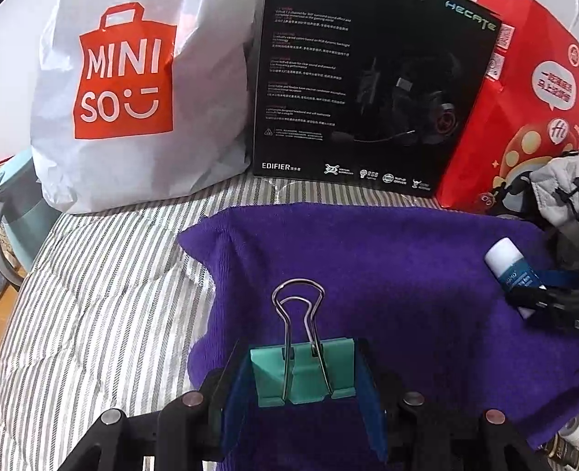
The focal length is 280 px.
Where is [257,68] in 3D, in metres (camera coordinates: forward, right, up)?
(0.221, -0.030, 0.151)

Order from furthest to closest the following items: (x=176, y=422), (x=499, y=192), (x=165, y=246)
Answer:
(x=499, y=192) → (x=165, y=246) → (x=176, y=422)

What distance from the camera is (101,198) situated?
22.3 cm

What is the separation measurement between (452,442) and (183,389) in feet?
0.497

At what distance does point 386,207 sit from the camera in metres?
0.223

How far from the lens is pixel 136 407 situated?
134 millimetres

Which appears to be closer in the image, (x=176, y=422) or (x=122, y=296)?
(x=176, y=422)

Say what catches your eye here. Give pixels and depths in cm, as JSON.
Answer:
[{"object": "teal binder clip", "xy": [302, 372], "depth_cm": 10.2}, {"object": "striped bed", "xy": [91, 303], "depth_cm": 18.1}, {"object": "purple towel", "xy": [399, 276], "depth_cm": 21.4}]

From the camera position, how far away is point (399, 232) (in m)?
0.227

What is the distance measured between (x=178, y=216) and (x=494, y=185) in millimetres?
339

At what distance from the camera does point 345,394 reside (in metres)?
0.102

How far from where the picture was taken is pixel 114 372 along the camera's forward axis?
0.483ft

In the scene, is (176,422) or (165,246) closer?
(176,422)

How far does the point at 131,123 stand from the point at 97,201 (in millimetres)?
98

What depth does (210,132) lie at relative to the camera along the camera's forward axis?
0.225 metres

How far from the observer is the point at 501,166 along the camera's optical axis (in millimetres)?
239

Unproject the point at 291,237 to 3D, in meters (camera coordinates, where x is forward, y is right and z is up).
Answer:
(0.211, 0.001, -0.001)

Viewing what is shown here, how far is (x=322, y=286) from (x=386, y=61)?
7.87 inches
